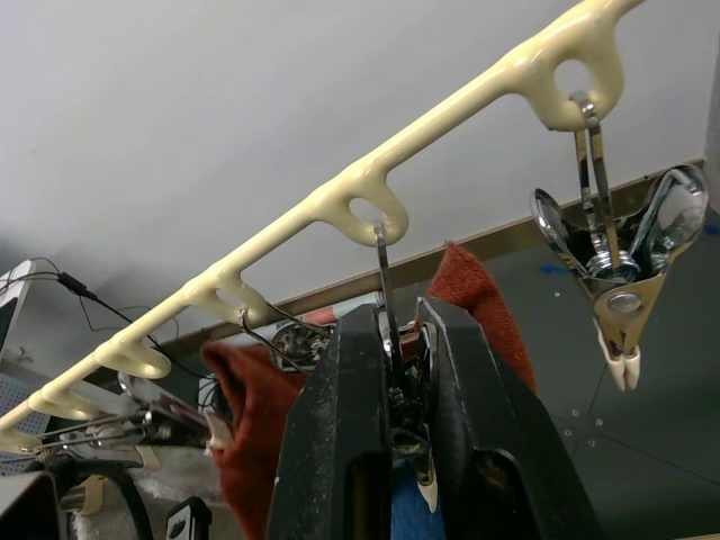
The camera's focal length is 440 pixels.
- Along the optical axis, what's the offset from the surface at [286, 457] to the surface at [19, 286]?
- ~837 mm
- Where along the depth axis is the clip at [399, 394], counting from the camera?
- ~86 mm
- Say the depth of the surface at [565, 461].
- ~62 mm
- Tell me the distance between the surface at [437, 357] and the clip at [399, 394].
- ~12 mm
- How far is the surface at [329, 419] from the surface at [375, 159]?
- ~73 mm
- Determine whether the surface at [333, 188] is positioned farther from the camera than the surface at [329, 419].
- yes
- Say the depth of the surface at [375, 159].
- ~116 mm
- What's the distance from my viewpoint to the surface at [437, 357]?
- ~80 mm
